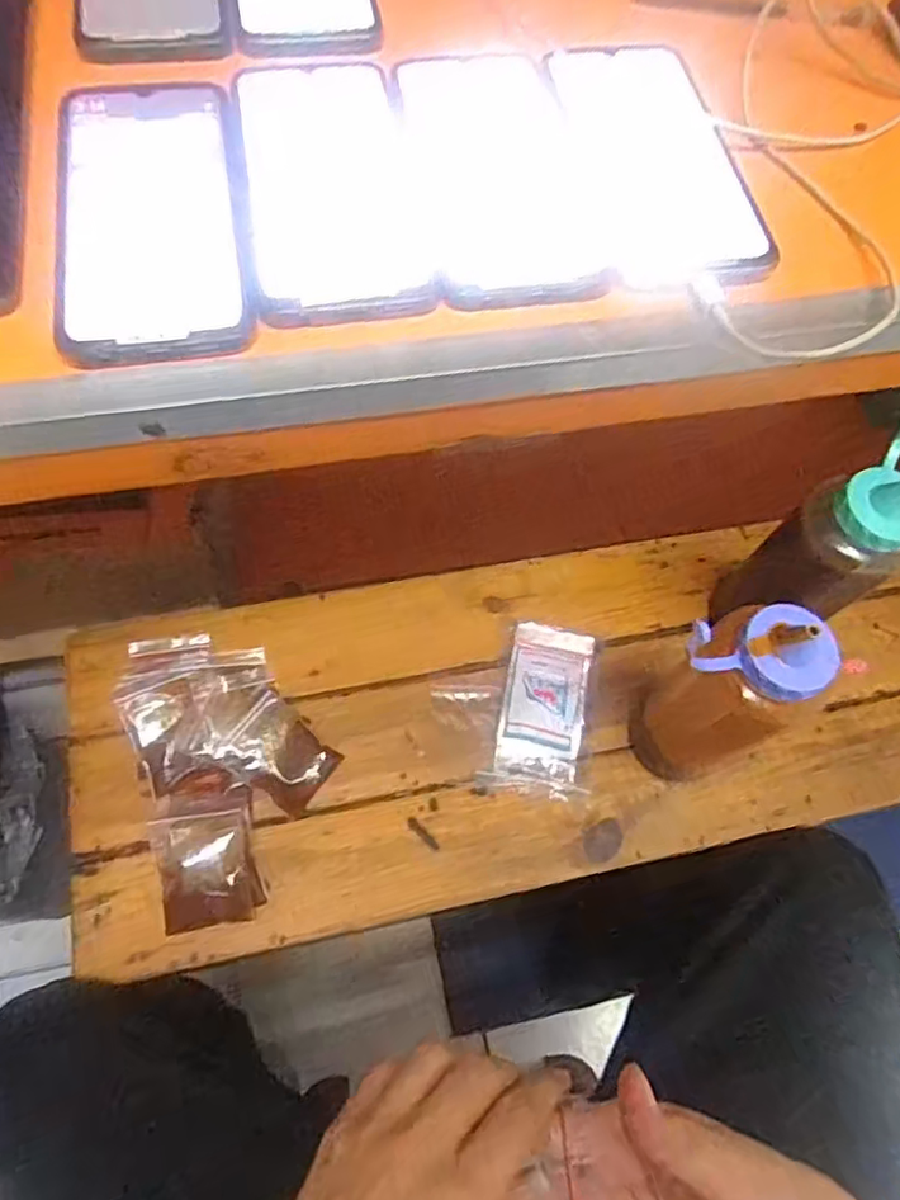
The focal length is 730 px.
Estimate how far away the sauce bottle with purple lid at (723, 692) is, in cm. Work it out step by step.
Edge pixels: (629, 739), (835, 635)
True size across the line of sight ≈ 17.2 cm
Size in pixels = sqrt((835 - 629)^2 + (739 - 635)^2) = 231 px
Depth = focal length * true size / size in pixels = 730 * 17.2 / 231 = 54.4 cm
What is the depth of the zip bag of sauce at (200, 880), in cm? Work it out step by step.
Edge pixels: (194, 814), (214, 926)
True size across the line of sight ≈ 8.9 cm
Size in pixels = sqrt((214 - 194)^2 + (926 - 814)^2) = 114 px
Depth = focal length * true size / size in pixels = 730 * 8.9 / 114 = 57.0 cm
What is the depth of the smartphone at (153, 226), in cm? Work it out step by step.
Edge pixels: (153, 87), (153, 359)
True size across the line of sight ≈ 12.4 cm
Size in pixels = 359 - 87 = 272 px
Depth = focal length * true size / size in pixels = 730 * 12.4 / 272 = 33.3 cm
